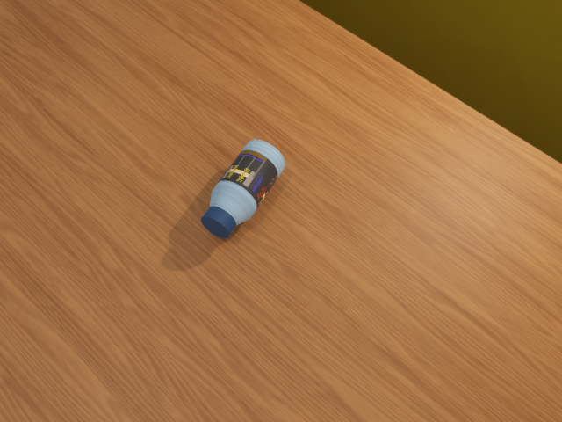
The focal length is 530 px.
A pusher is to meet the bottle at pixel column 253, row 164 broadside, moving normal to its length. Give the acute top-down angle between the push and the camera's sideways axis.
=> Roughly 23°.
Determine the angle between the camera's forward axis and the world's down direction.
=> Roughly 32°.
